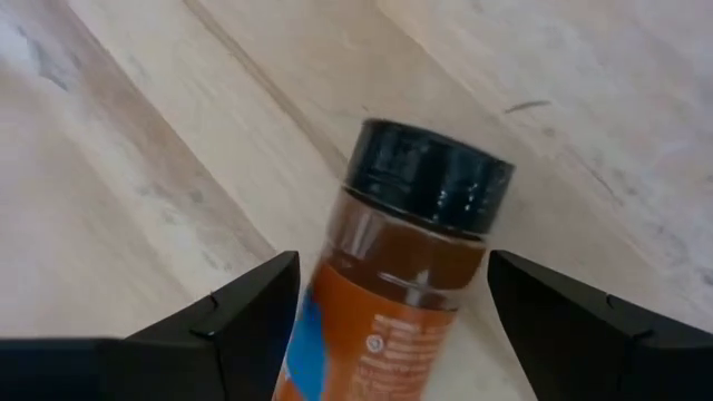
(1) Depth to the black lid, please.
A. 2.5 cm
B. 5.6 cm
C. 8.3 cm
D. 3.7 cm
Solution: C.
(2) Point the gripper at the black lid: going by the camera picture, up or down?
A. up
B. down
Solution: A.
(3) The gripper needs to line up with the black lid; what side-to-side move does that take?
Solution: Right by 0.5 cm.
